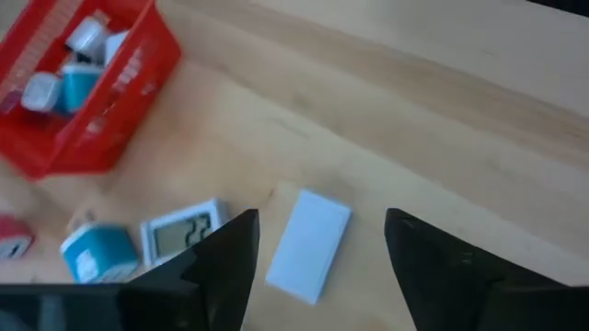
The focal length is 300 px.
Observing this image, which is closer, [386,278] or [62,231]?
[386,278]

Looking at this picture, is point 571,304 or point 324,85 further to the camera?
point 324,85

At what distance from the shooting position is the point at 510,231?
174 mm

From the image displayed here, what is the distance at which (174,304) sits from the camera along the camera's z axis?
46 mm

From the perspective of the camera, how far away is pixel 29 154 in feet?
0.67

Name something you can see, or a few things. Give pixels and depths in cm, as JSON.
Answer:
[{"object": "teal block", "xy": [98, 254], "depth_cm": 19.9}, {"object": "small digital clock", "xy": [185, 232], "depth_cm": 20.8}]

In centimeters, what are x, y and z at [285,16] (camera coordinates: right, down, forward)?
(-0.9, -12.3, 24.0)

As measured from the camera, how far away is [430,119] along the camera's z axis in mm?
197

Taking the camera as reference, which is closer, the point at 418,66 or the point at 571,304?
the point at 571,304

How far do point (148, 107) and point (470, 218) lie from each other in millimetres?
253

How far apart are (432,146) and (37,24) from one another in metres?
0.32

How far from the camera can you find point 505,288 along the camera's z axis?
0.181 ft

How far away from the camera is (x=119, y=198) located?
0.24 metres

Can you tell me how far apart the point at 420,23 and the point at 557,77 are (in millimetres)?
92

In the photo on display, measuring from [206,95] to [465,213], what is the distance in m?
0.21

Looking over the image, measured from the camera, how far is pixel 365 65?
215 mm

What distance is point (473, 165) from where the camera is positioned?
0.608 ft

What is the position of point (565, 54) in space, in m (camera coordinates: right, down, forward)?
(0.169, -0.072, 0.186)
